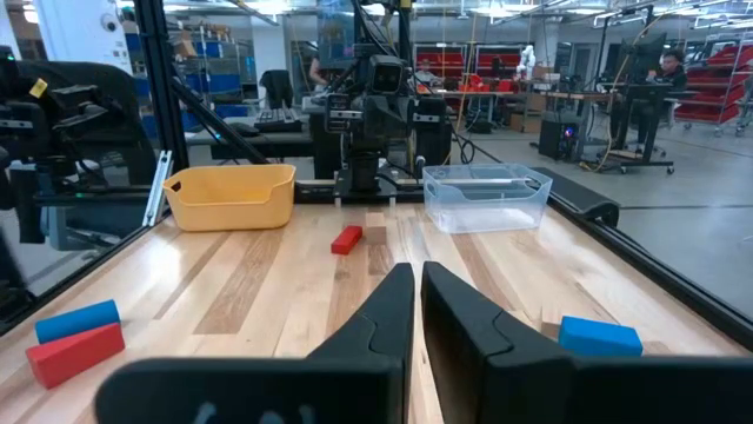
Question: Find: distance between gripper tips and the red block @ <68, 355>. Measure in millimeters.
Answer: 361 millimeters

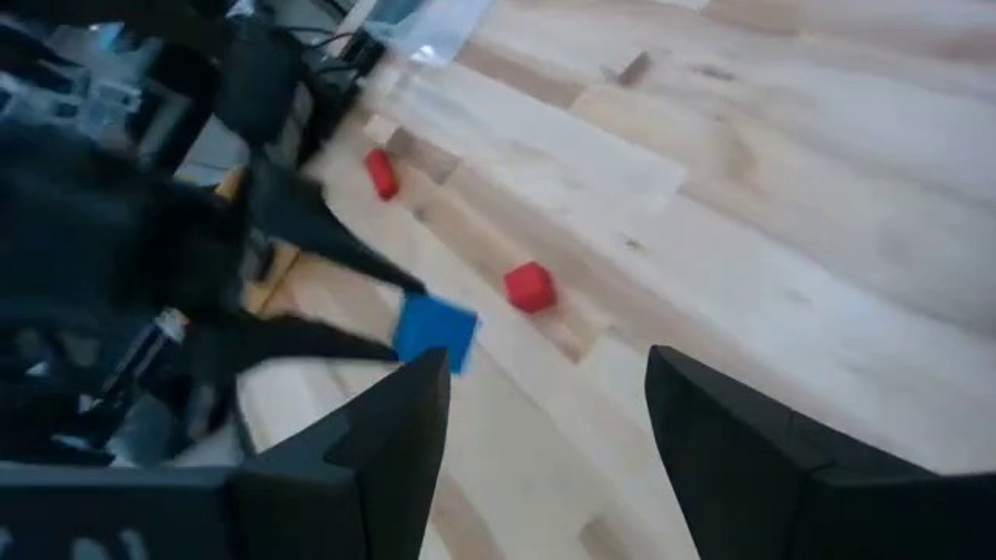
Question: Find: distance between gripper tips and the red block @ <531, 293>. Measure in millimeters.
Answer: 294 millimeters

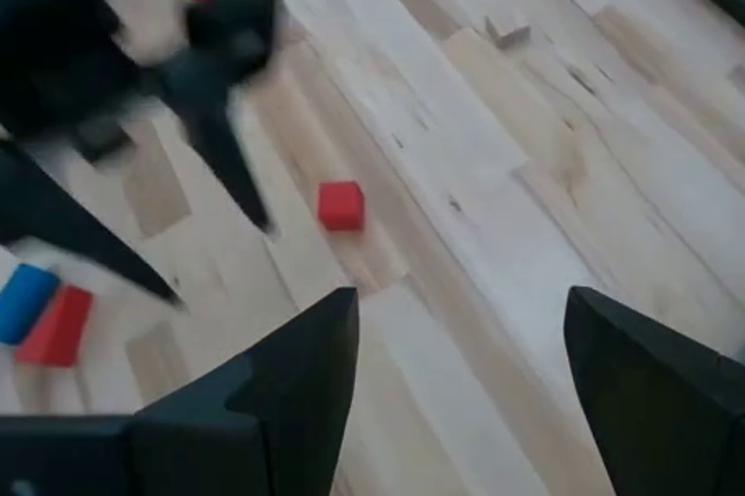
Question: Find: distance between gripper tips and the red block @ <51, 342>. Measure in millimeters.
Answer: 408 millimeters

